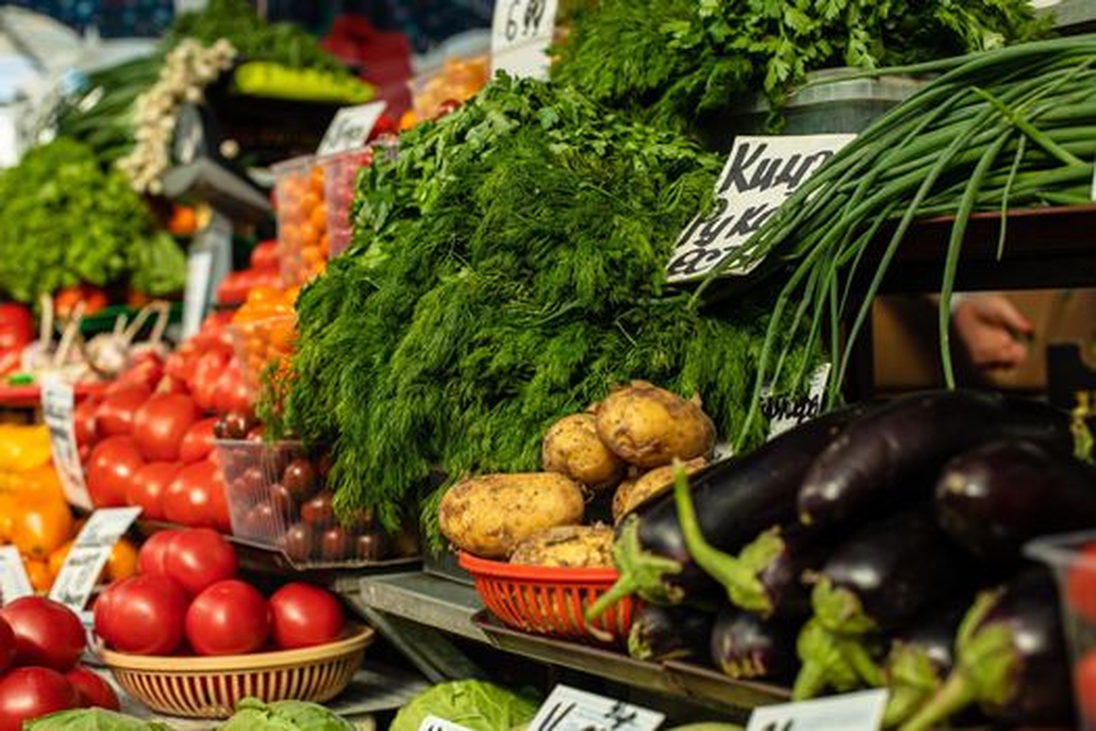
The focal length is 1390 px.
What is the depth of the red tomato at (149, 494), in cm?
329.9
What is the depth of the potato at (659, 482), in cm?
172.8
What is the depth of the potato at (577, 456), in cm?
181.8
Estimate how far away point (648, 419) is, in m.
1.74
